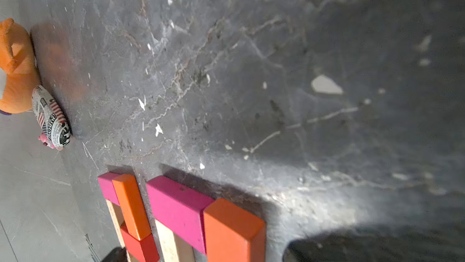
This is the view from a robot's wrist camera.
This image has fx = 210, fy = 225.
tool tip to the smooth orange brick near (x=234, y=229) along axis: 0.9 cm
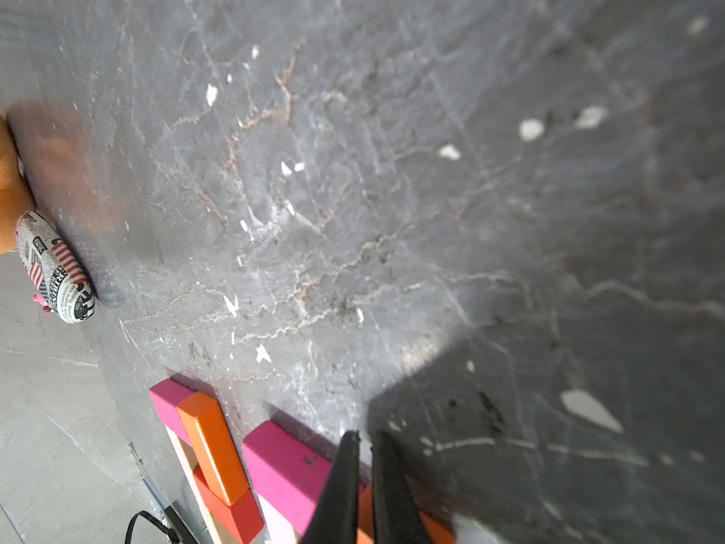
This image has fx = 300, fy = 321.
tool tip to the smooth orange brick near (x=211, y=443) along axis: 5.6 cm
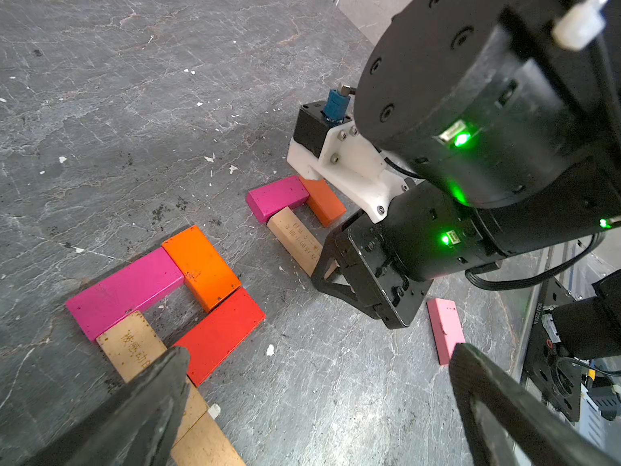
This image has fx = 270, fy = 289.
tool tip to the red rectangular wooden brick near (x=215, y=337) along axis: 6.5 cm
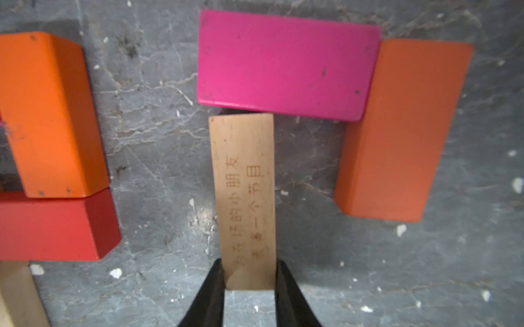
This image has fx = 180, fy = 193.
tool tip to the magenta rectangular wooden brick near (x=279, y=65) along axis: 1.0 cm
